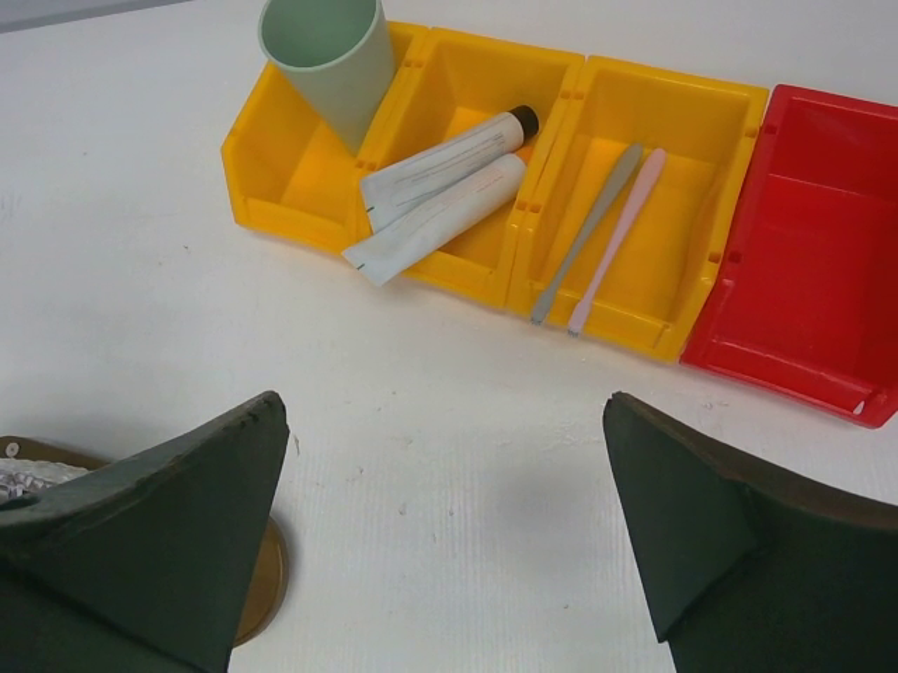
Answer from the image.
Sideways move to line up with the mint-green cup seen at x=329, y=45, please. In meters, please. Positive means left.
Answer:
0.092
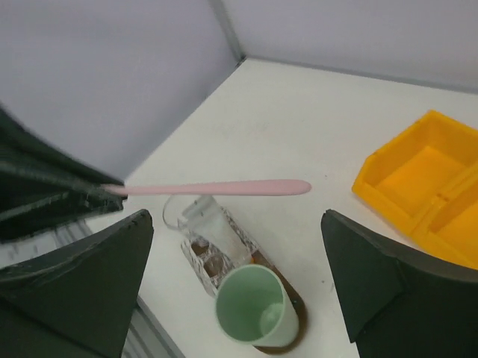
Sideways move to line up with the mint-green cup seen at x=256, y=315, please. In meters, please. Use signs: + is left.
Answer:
-0.026
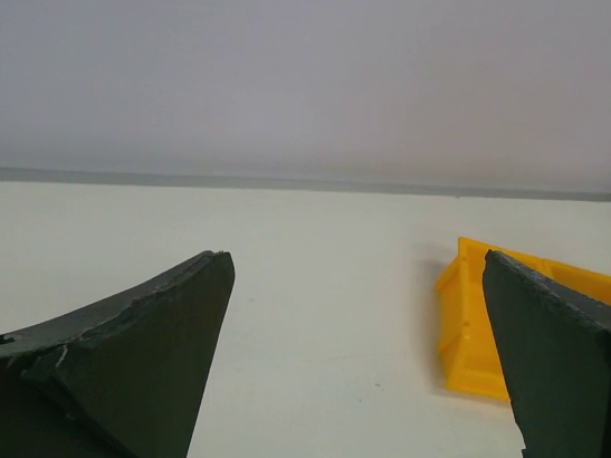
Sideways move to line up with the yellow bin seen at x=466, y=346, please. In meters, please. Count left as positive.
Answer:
-0.120
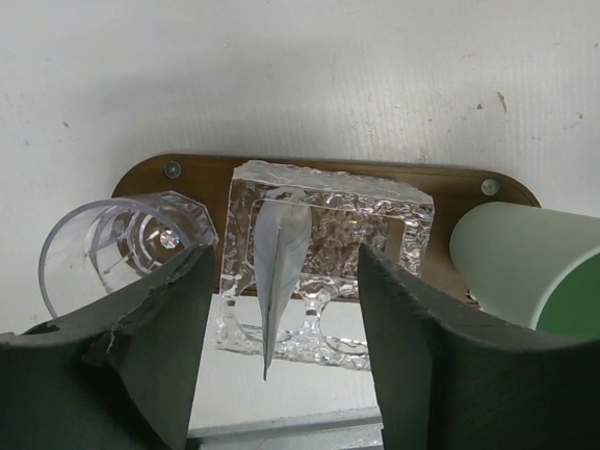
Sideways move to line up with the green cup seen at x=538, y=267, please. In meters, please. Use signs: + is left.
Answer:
-0.105
